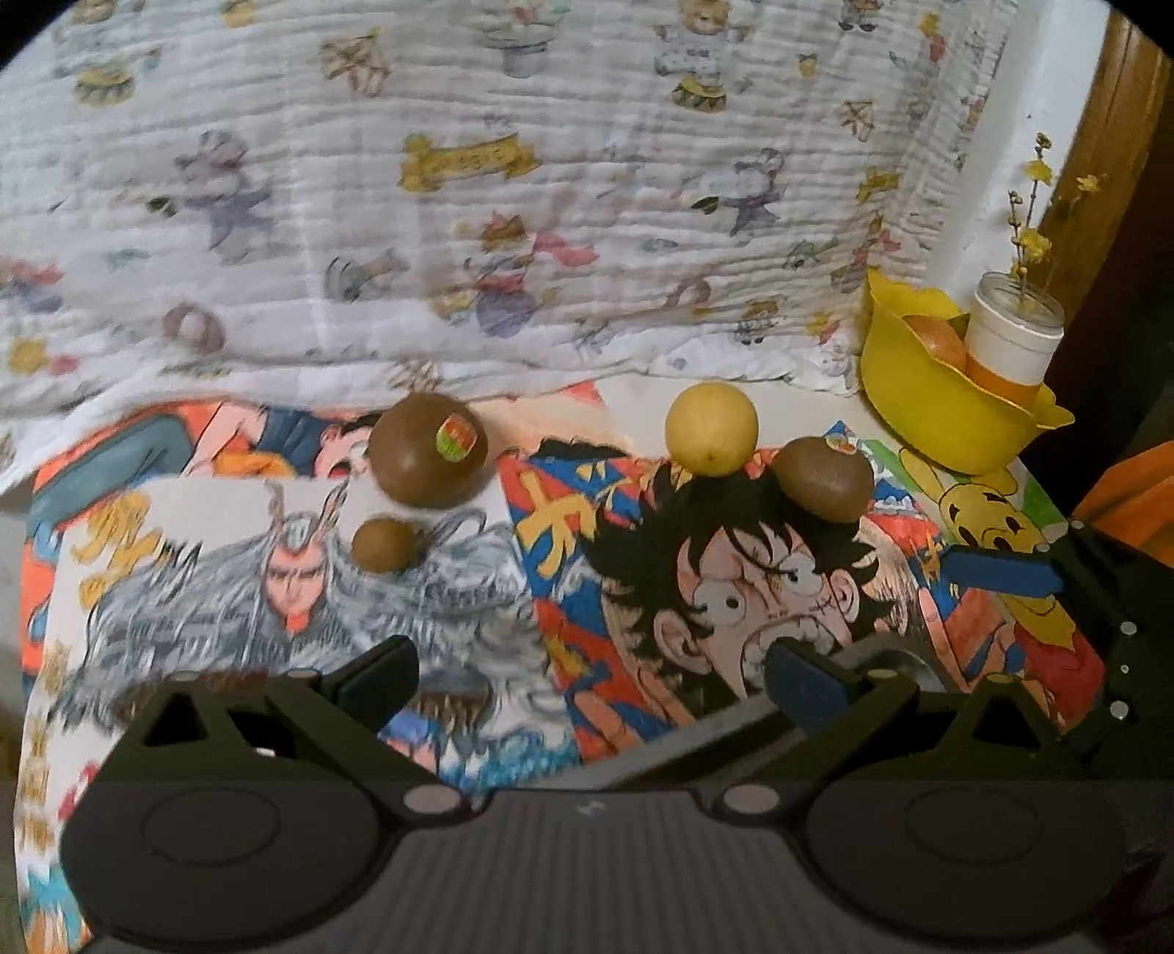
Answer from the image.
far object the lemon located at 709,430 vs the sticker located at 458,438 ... lemon
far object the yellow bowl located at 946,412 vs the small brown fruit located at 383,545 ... yellow bowl
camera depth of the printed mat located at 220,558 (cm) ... 21
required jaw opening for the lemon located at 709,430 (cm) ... 6
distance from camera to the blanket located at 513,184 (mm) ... 244
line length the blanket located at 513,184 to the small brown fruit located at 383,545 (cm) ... 19
